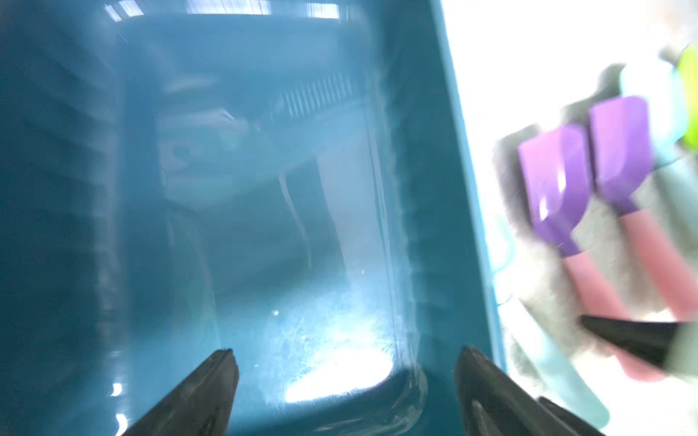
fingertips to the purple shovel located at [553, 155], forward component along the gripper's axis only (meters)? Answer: 0.151m
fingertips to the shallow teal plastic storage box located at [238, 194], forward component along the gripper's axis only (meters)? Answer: 0.107m
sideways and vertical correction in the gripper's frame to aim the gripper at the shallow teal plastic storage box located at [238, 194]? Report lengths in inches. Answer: left: 3.1in; up: 0.9in
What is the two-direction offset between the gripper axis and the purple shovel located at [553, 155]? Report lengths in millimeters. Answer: right: 181mm; up: 39mm
